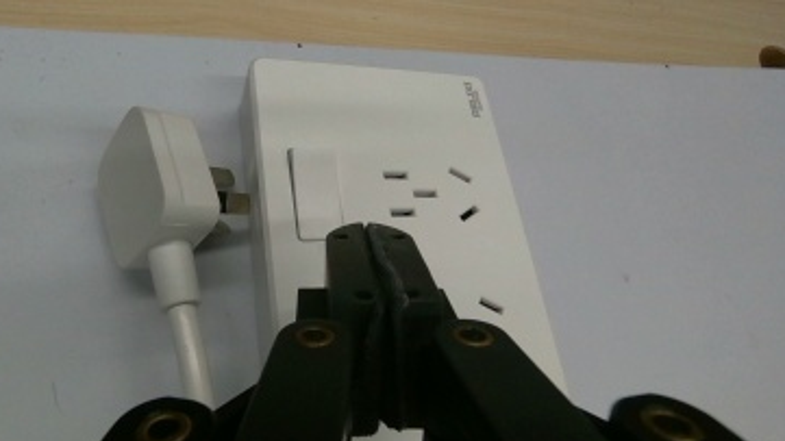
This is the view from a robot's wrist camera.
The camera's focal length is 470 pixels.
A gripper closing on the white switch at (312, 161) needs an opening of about 1.3 centimeters.
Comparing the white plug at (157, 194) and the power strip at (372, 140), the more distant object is the power strip.
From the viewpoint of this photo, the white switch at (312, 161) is 14.2 centimeters away.
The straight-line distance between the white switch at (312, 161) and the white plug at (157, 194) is 4.7 centimeters.
